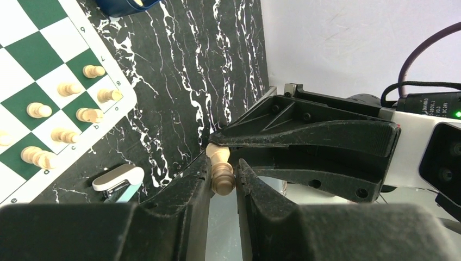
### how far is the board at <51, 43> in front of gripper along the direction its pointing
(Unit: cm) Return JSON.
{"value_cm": 15.2}

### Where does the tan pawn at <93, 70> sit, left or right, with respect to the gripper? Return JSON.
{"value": "left"}

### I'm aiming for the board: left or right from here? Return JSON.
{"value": "left"}

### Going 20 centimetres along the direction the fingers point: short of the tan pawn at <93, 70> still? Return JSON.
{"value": false}

